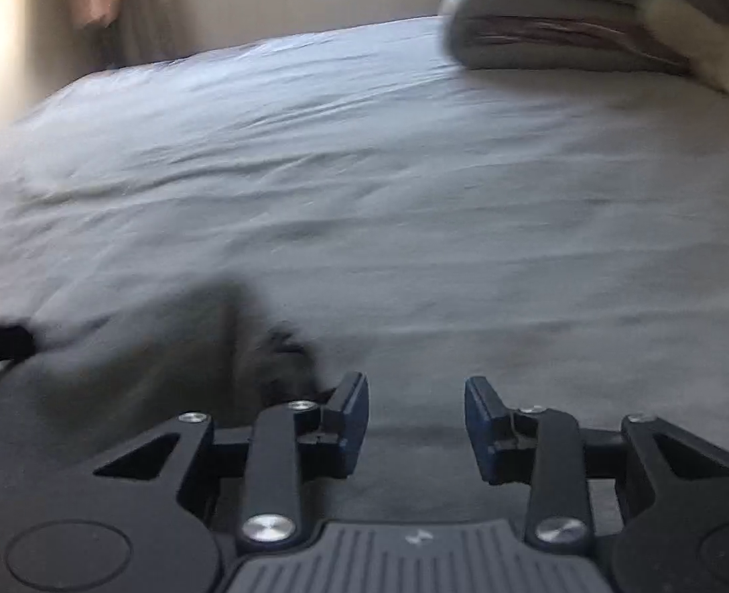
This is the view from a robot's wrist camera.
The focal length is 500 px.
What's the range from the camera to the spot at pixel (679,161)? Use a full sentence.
The camera sees the spot at pixel (679,161) at a depth of 12.7 inches.
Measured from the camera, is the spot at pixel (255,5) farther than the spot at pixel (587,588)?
Yes.
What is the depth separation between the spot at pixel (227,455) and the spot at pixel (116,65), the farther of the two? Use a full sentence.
The front-to-back separation from the spot at pixel (227,455) back to the spot at pixel (116,65) is 82.6 inches.
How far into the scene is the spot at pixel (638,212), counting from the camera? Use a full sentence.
The estimated depth of the spot at pixel (638,212) from the camera is 11.2 inches.
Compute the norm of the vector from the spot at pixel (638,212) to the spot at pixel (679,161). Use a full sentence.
The distance of the spot at pixel (638,212) from the spot at pixel (679,161) is about 3.6 inches.
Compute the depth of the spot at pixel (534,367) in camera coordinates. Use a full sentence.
Relative to the camera, the spot at pixel (534,367) sits at a depth of 8.3 inches.
